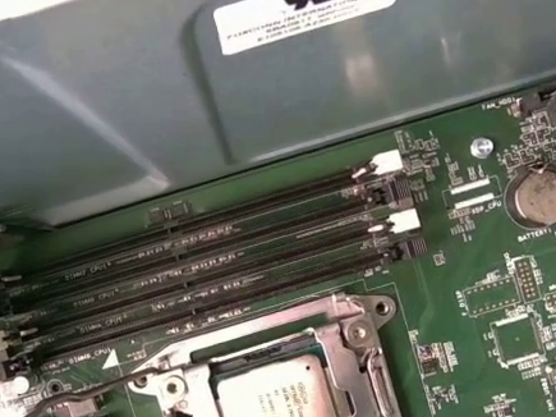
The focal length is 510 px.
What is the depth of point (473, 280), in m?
0.188
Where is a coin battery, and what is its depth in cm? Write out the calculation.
Position in the image: (533, 192)
Opposite edges: (539, 170), (539, 227)
Span in the image = 227 - 170 = 57 px
Real span ≈ 2.0 cm
Depth = focal length · real span / span in the image = 510 · 2.0 / 57 = 17.9 cm
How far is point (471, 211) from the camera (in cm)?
18.7
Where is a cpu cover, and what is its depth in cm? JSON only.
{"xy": [366, 383], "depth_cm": 18.2}
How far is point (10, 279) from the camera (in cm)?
18.2
